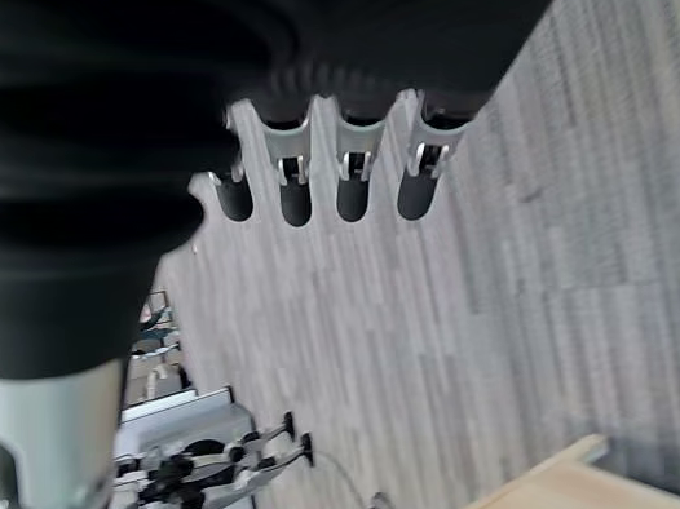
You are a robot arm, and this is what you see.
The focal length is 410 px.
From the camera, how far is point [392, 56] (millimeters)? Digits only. 74
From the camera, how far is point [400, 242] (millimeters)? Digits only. 1261
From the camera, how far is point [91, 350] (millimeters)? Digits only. 70
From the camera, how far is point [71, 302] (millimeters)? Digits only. 61
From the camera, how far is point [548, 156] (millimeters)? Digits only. 857
